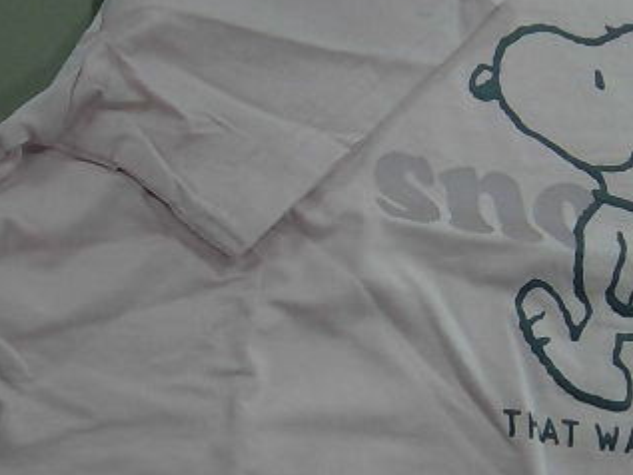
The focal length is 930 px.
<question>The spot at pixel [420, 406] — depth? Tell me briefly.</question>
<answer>13.3 inches or so.</answer>
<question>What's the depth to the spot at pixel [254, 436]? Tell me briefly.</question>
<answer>Approximately 12.4 inches.</answer>
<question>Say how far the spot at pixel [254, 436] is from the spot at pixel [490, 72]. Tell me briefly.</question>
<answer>About 7.2 inches.</answer>
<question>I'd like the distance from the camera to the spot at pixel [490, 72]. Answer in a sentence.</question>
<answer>I'd say 15.6 inches.</answer>
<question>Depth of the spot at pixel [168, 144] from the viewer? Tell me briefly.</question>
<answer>Estimated at 13.1 inches.</answer>
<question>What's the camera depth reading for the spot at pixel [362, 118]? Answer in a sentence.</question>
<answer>The depth is 14.5 inches.</answer>
